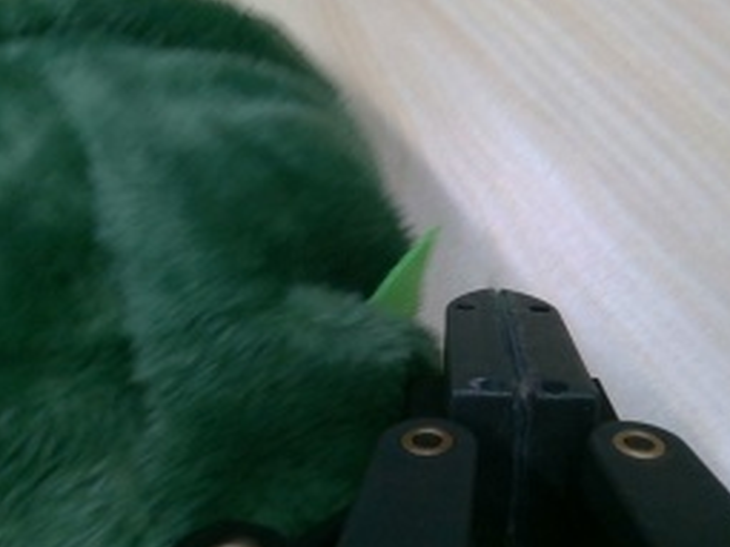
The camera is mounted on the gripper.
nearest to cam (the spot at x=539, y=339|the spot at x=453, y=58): spot at x=539, y=339
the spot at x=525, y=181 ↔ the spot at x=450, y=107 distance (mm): 31
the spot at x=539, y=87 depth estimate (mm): 164
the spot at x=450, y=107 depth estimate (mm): 167
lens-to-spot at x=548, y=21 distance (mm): 173
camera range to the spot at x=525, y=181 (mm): 152
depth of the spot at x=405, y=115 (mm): 170
